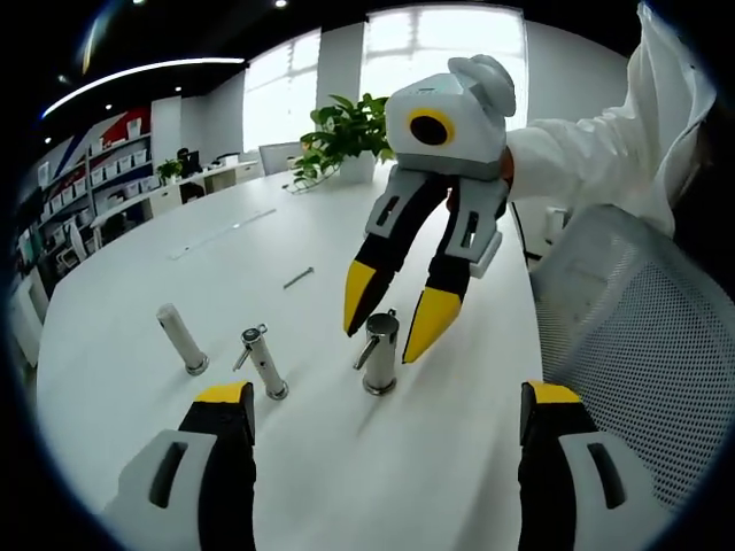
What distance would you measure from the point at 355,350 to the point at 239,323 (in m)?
0.129

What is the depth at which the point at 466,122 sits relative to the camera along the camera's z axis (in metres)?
0.105

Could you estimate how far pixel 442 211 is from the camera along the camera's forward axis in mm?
583

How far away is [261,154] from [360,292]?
1679 millimetres

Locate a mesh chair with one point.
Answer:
[643, 344]

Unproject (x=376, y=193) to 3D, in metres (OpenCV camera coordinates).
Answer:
(-0.022, -0.272, 0.724)

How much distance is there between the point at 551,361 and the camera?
0.248m

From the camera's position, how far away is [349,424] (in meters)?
0.147

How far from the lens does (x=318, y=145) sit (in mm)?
779

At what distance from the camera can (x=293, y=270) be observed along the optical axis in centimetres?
31.4

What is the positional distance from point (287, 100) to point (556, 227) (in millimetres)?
3606

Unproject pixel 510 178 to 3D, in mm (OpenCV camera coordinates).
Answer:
(106, -85, 170)

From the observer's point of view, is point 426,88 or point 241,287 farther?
point 241,287

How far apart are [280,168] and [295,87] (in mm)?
2073

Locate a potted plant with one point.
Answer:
(345, 132)

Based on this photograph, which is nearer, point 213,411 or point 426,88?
point 213,411

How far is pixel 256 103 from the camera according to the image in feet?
8.748

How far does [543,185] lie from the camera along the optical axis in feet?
0.580

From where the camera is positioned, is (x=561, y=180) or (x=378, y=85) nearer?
(x=561, y=180)
